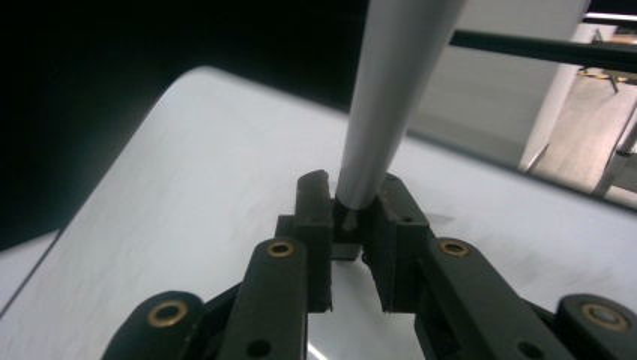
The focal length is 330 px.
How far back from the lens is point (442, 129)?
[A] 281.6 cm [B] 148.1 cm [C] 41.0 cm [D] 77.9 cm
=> [B] 148.1 cm
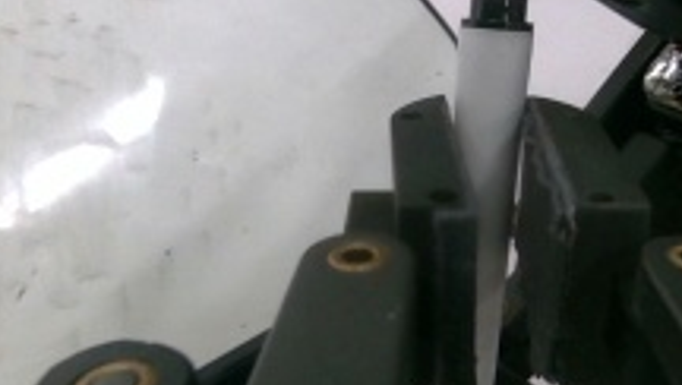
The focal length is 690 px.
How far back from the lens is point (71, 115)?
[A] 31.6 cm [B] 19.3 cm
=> [B] 19.3 cm
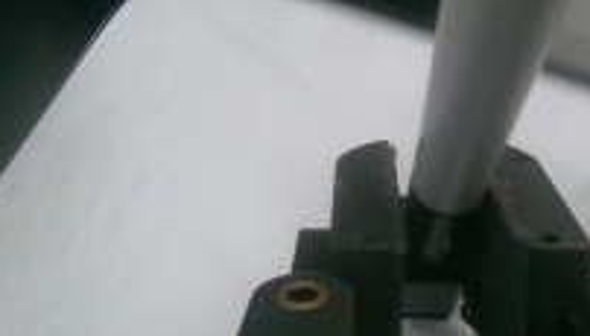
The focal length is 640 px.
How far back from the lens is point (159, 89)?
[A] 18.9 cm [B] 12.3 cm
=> [A] 18.9 cm
